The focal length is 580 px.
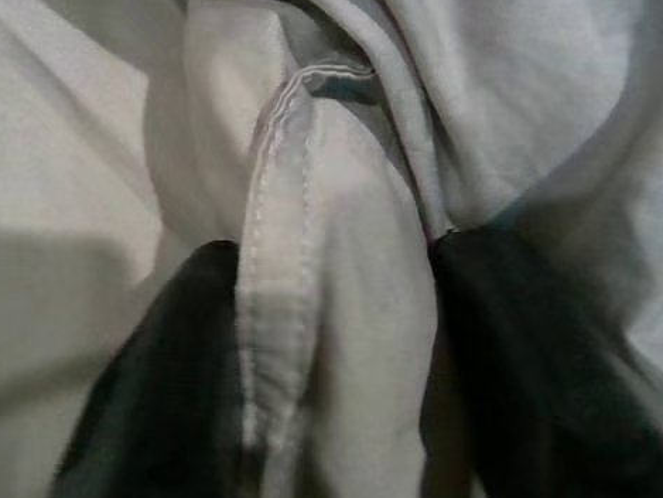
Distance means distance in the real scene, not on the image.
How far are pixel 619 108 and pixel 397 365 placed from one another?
0.048 metres

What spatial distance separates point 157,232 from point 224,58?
0.051 meters

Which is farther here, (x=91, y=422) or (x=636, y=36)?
(x=636, y=36)

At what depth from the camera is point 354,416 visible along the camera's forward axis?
75 millimetres

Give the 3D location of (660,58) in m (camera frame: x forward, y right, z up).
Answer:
(0.082, 0.047, 0.027)

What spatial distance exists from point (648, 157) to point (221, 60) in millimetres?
62

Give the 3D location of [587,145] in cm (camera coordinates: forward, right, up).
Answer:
(8.3, 3.7, 1.5)

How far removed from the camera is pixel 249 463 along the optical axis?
0.074m

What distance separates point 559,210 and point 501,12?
0.101 ft

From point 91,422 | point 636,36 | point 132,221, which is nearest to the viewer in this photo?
point 91,422

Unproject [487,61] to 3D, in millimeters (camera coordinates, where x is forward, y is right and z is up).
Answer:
(84, 23, 27)

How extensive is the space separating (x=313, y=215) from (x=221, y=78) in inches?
1.05

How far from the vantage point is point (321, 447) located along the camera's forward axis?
7.5cm

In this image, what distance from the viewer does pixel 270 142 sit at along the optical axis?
8.0 cm

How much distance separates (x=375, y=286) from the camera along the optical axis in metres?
0.082

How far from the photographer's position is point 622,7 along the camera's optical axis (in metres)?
0.083

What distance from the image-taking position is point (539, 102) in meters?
0.083

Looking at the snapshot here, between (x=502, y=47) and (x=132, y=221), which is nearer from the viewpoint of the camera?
(x=502, y=47)

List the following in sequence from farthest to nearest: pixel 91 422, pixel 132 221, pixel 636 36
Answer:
pixel 132 221
pixel 636 36
pixel 91 422

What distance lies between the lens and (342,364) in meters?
0.075

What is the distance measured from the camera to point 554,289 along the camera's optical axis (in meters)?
0.072

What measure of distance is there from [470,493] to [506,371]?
0.018 meters

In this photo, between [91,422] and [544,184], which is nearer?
[91,422]
